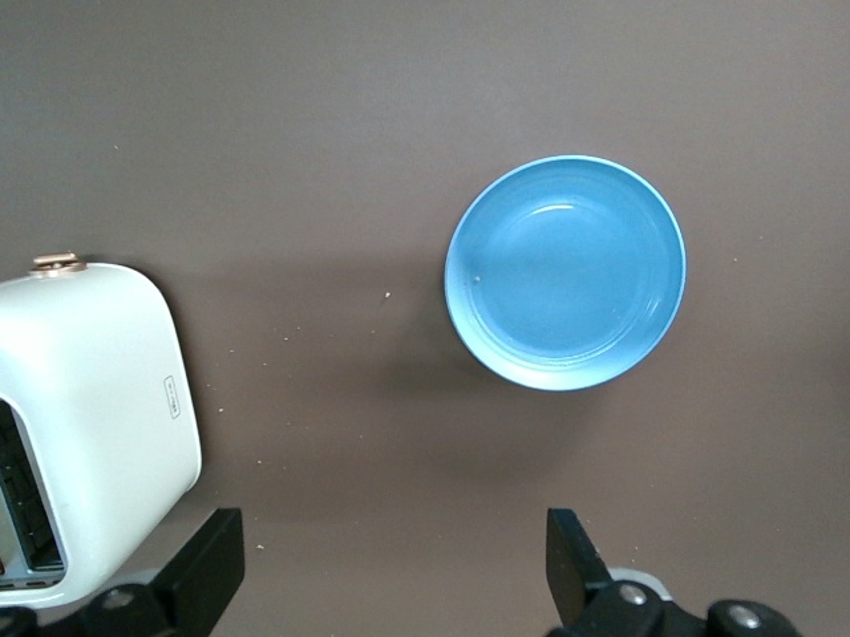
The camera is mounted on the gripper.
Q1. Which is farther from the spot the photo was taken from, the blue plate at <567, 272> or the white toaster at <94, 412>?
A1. The blue plate is farther.

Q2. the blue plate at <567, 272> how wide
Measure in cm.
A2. Close to 19.9 centimeters.

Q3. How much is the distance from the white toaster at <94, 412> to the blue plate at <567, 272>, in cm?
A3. About 37.6 centimeters apart.

